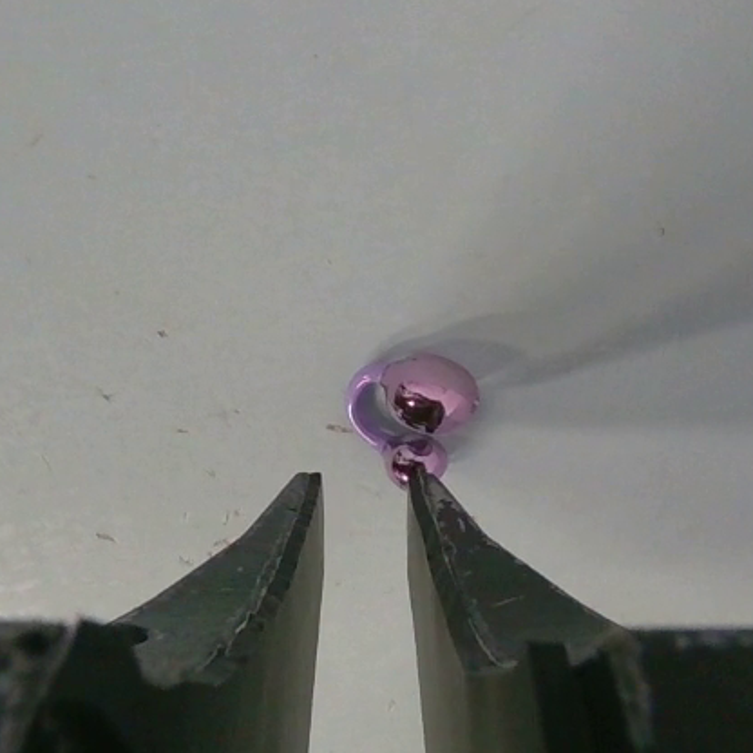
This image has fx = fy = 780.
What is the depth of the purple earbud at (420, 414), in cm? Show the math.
True size ≈ 2.6 cm
Edge pixels: (358, 434), (477, 396)
Size in the image = √((477 - 358)² + (434 - 396)²) = 125 px
Depth = focal length · true size / size in the image = 780 · 2.6 / 125 = 16.2 cm
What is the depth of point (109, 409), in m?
0.169
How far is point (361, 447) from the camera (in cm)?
16.9
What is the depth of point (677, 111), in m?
0.140
